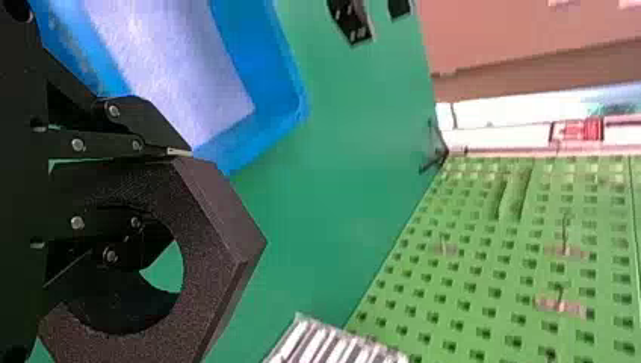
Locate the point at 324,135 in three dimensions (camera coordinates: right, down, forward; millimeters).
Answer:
(4, -98, 654)

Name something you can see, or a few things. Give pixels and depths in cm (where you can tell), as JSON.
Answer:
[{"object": "nut", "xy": [219, 227]}, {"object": "bin", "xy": [292, 97], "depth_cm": 45.5}]

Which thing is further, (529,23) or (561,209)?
(529,23)

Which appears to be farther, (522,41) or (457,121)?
(457,121)

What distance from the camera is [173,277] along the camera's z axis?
422mm

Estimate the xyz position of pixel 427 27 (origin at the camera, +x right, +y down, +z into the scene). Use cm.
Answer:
(74.6, -111.4, 230.7)

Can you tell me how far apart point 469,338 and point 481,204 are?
0.42 m

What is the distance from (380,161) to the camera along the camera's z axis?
0.83 meters

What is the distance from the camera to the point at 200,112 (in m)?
0.43

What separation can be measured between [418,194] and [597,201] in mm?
438

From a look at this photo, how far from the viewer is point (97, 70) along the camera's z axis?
269mm

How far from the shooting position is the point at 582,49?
1912 millimetres

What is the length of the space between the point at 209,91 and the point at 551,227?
0.81 meters

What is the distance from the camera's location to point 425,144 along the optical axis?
1048 mm

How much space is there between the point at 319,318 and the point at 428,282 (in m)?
0.29

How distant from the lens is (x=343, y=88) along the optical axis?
69.8 cm

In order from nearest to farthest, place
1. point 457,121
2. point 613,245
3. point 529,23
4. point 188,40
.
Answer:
point 188,40
point 613,245
point 529,23
point 457,121

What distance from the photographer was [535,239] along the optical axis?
75.6cm
